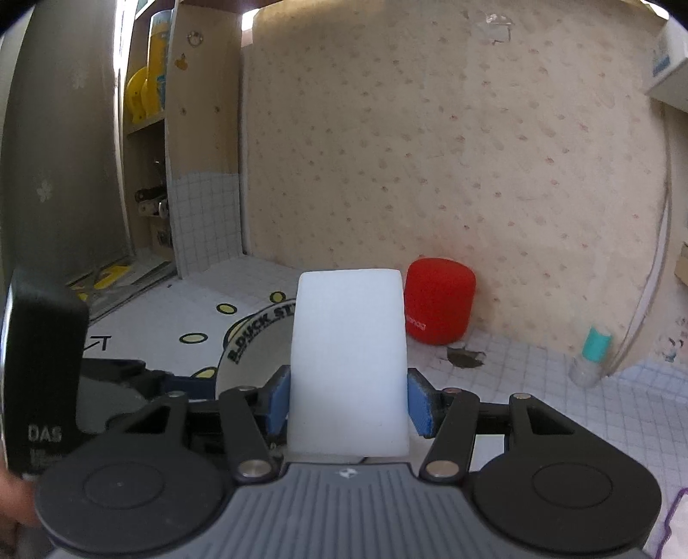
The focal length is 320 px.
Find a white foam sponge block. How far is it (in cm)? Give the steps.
Position in the image: (348, 361)
Edge pixels: (290, 367), (407, 364)
Apparent size = √((407 − 290)² + (367 − 364)²) = 117 px
True size ≈ 5.0 cm
Distance from the camera = focal length × true size / apparent size = 320 × 5.0 / 117 = 13.7 cm
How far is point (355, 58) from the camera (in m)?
0.32
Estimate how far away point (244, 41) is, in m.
0.39
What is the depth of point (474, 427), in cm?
7.1
